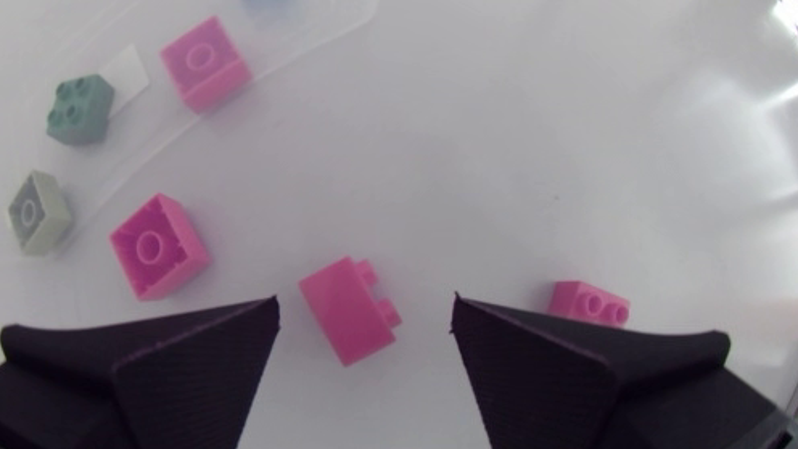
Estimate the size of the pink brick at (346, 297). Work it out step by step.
Physical size ≈ 3.1 cm
Edge pixels: (328, 265), (375, 350)
Size in the image = √((375 - 328)² + (350 - 265)²) = 97 px
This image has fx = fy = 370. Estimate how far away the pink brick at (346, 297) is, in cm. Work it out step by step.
Distance from the camera = focal length · physical size / size in the image = 370 · 3.1 / 97 = 11.8 cm
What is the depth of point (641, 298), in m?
0.138
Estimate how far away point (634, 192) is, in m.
0.148
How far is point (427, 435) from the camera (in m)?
0.131
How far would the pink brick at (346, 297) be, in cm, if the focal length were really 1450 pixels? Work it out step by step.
Distance from the camera = focal length · physical size / size in the image = 1450 · 3.1 / 97 = 46.3 cm
